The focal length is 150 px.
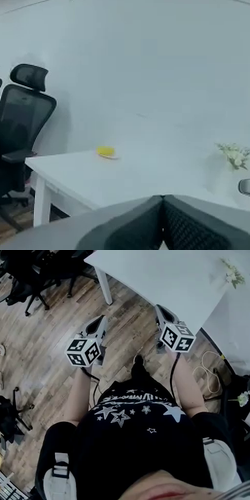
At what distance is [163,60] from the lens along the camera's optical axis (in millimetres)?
1031

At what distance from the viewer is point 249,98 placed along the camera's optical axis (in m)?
0.79

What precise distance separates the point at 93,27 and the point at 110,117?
88.8 centimetres

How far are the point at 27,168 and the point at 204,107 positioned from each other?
1.34m

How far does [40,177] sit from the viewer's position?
2.013 ft

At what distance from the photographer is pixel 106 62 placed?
122.7cm

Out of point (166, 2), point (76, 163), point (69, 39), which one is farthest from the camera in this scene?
point (69, 39)

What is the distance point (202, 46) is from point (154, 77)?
0.41 metres

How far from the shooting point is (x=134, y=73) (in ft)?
3.67

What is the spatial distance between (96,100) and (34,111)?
50.8 cm

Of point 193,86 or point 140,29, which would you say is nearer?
point 193,86

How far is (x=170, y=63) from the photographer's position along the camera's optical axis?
101.1 centimetres

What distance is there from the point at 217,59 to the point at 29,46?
2.07 metres

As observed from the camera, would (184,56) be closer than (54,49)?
Yes

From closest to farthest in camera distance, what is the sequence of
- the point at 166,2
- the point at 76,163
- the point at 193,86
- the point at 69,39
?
the point at 76,163 → the point at 193,86 → the point at 166,2 → the point at 69,39

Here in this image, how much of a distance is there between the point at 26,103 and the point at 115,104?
746 millimetres

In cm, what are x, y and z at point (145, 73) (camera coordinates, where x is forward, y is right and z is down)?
(108.2, 14.0, -37.2)

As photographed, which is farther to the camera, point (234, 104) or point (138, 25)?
point (138, 25)

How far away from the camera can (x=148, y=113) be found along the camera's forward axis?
1053 millimetres

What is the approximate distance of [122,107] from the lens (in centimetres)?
114.0

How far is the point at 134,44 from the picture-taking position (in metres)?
1.14

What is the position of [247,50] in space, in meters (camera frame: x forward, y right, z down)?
(0.792, 0.817, -0.520)

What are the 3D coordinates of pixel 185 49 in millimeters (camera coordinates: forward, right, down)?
(971, 412, -537)
